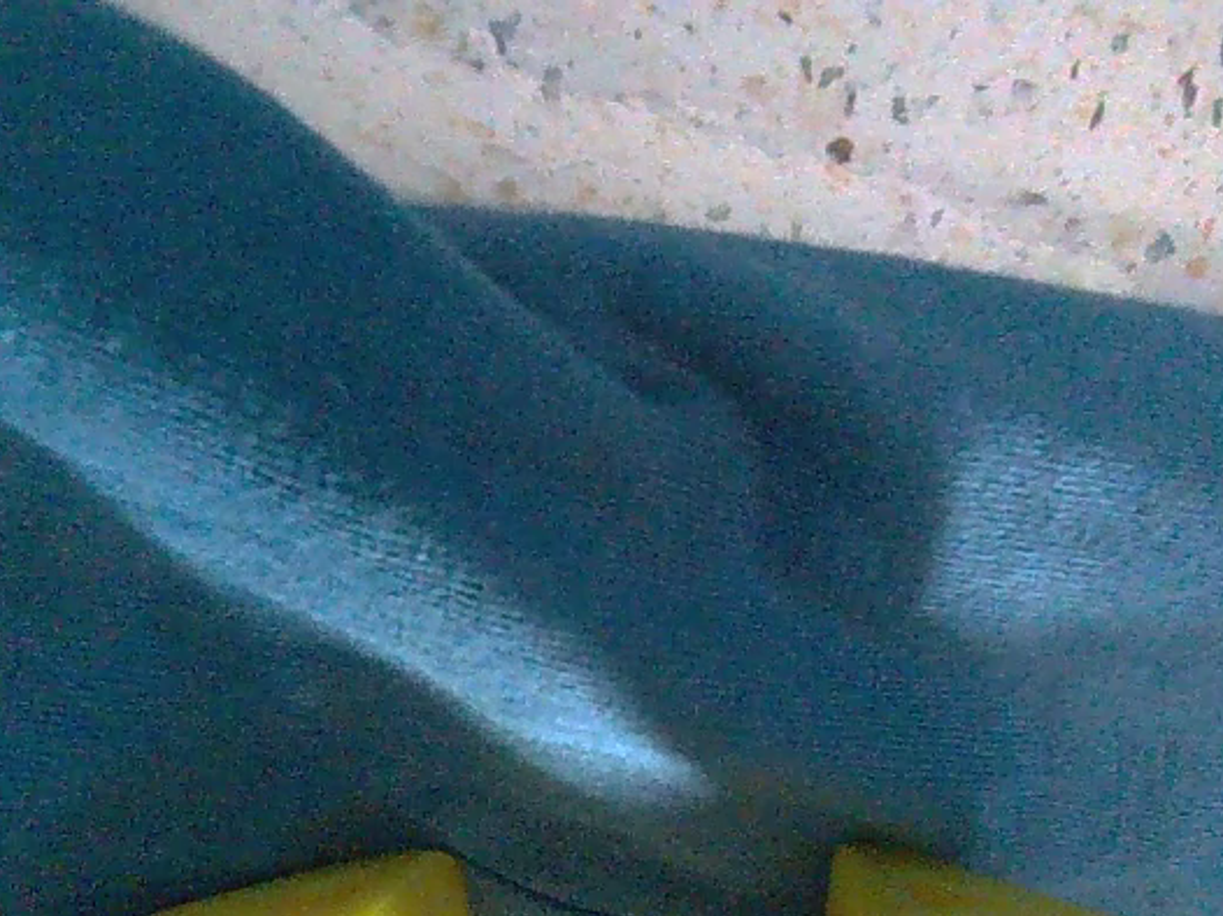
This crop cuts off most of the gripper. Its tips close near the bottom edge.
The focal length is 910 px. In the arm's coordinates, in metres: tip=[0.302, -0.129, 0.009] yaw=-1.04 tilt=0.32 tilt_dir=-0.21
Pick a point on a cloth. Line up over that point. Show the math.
Cloth: at (570, 466)
Spot straight below the gripper: (623, 876)
Error right in the picture ≈ -0.005 m
Error up in the picture ≈ 0.045 m
Picture right, in the arm's axes = (cos(yaw), sin(yaw)) = (cos(-1.04), sin(-1.04)) = (0.506, -0.862)
Picture up, in the arm's axes = (-sin(yaw), cos(yaw)) = (0.862, 0.506)
Move = error right × picture right + error up × picture up = -0.005 × (0.506, -0.862) + 0.045 × (0.862, 0.506) = (0.036, 0.027) m
New position = tip + move = (0.302, -0.129) + (0.036, 0.027) = (0.338, -0.102) m
Distance to move = √(0.036² + 0.027²) = 0.045 m
Lined up before moving (within 0.02 m)? 0.045 ≥ 0.02, so no
